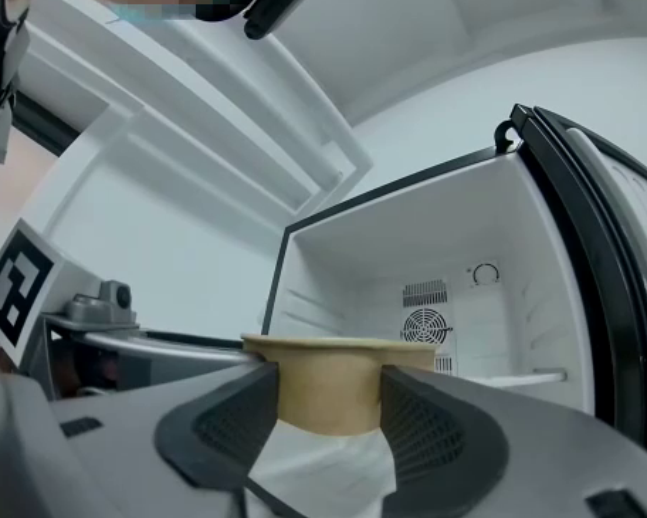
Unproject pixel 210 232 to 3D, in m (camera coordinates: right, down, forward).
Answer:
(-0.487, -0.117, 0.864)

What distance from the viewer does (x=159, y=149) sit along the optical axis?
29.20 inches

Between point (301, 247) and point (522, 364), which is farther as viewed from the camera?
point (301, 247)

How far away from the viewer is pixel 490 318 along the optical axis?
301mm

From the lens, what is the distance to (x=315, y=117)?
0.803 metres

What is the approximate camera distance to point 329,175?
3.524 feet

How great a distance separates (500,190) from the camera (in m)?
0.226

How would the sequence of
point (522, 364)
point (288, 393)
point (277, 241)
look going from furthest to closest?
point (277, 241), point (522, 364), point (288, 393)

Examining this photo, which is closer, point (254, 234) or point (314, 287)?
point (314, 287)

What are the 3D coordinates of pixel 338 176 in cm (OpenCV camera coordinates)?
(7.8, -44.1, 110.1)

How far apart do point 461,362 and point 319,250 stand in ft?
1.097

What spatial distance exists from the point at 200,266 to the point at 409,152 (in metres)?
1.013

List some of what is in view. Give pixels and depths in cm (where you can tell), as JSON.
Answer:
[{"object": "fridge door", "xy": [623, 293]}, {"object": "container", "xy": [329, 392], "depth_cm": 10.4}]

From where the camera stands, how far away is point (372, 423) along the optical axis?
0.339ft

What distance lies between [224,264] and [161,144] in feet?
2.007

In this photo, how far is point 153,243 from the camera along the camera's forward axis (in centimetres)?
67.7

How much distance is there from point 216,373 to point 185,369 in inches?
0.59

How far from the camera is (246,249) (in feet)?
3.207
